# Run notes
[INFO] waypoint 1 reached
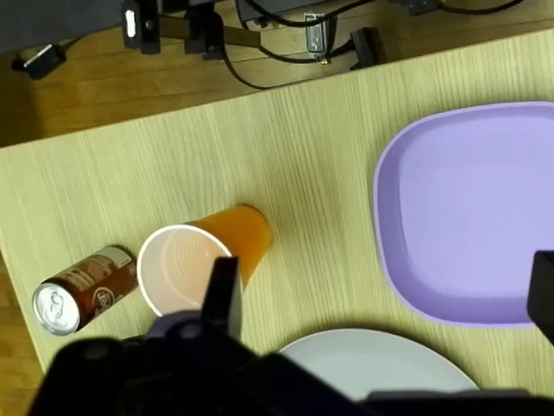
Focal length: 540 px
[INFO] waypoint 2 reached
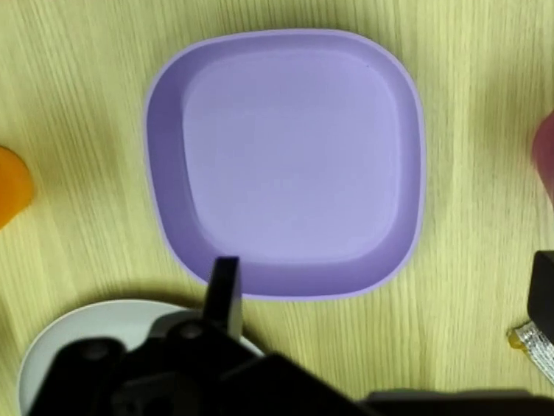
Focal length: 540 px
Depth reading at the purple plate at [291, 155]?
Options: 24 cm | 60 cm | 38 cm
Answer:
38 cm
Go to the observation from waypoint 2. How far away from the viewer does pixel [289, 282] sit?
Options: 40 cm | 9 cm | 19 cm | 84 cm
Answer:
40 cm
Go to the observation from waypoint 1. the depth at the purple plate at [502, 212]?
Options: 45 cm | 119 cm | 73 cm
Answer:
45 cm
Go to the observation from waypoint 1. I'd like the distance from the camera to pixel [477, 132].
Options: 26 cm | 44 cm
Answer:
44 cm
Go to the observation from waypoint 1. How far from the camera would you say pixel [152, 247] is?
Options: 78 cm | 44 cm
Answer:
44 cm
